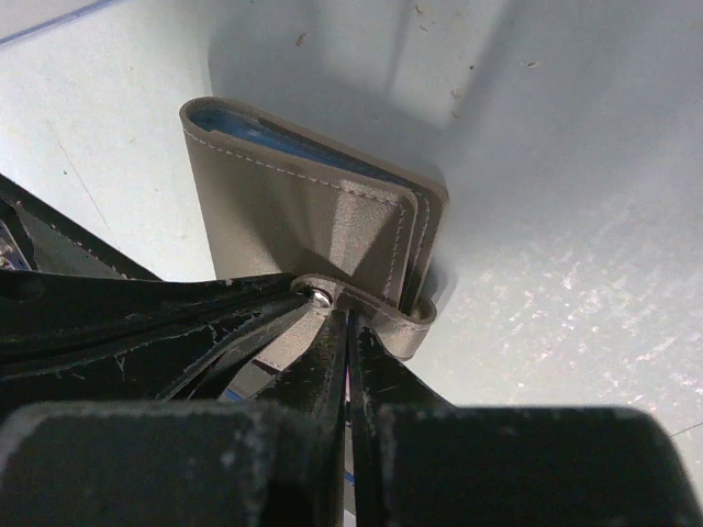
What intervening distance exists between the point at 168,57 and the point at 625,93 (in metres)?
0.121

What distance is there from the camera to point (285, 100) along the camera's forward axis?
0.127m

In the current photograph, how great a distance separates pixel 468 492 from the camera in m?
0.031

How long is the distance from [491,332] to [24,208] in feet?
0.941

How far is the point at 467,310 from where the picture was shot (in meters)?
0.142

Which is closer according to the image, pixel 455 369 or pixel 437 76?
pixel 437 76

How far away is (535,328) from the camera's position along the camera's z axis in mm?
133

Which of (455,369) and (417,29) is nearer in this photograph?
(417,29)

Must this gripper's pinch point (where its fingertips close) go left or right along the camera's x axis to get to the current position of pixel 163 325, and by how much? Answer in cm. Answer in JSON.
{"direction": "left", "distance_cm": 4.0}

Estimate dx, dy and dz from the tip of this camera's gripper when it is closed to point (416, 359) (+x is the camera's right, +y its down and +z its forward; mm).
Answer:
(25, 17, 23)

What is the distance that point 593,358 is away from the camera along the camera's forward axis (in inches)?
5.06

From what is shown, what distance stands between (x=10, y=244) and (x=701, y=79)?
375 millimetres

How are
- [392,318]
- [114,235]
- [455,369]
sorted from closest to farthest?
[392,318], [455,369], [114,235]

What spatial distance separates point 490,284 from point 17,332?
109 mm

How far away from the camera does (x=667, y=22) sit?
0.075 metres

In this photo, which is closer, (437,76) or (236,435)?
(236,435)

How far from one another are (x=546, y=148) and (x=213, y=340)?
0.085 m

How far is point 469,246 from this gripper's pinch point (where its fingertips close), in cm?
4.6

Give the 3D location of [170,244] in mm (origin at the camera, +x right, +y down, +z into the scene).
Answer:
(-83, -9, 218)

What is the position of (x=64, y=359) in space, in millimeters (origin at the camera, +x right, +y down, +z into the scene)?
(-51, 17, 83)

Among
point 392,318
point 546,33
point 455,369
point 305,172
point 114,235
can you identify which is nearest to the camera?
point 546,33

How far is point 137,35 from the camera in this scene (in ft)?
0.461

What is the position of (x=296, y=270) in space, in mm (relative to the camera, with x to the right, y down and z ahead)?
(-17, 2, 145)

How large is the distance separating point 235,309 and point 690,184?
0.104 m

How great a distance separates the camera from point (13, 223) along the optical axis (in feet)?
0.993

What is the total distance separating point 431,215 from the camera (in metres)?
0.122

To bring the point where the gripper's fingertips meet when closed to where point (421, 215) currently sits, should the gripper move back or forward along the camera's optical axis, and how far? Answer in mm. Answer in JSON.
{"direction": "back", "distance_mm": 29}
